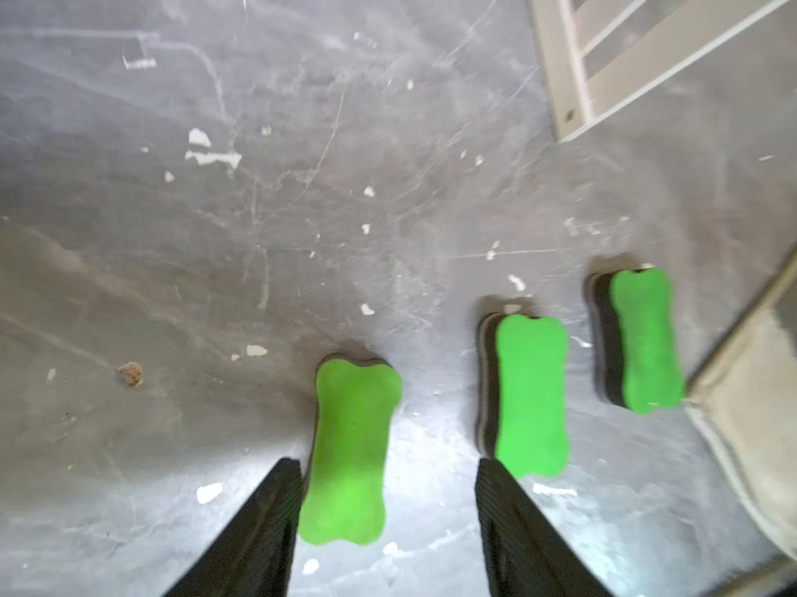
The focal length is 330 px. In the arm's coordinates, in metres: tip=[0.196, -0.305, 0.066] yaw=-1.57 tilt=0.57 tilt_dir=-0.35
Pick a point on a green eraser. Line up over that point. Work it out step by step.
Green eraser: at (359, 388)
Spot straight below the gripper: (359, 424)
Offset right in the picture ≈ 0.000 m
Offset up in the picture ≈ 0.014 m
Picture right, in the arm's axes = (cos(yaw), sin(yaw)) = (cos(-1.57), sin(-1.57)) = (0.001, -1.000)
Picture up, in the arm's axes = (-sin(yaw), cos(yaw)) = (1.000, 0.001)
Move = offset right × picture right + offset up × picture up = 0.000 × (0.001, -1.000) + 0.014 × (1.000, 0.001) = (0.014, 0.000) m
Goal = tip + move = (0.196, -0.305) + (0.014, 0.000) = (0.210, -0.305) m
Distance to move = √(0.014² + 0.000²) = 0.014 m
Lined up to begin with (within 0.02 m)? 0.014 < 0.02, so yes
